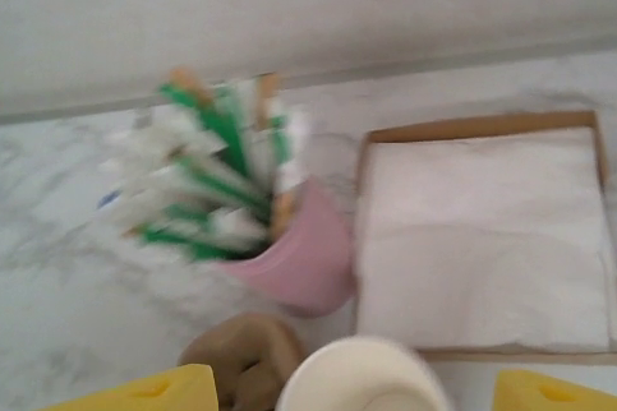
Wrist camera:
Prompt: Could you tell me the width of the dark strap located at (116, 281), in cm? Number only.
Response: not in this picture

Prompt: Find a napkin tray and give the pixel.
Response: (492, 239)

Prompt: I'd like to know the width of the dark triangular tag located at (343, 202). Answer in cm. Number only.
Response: not in this picture

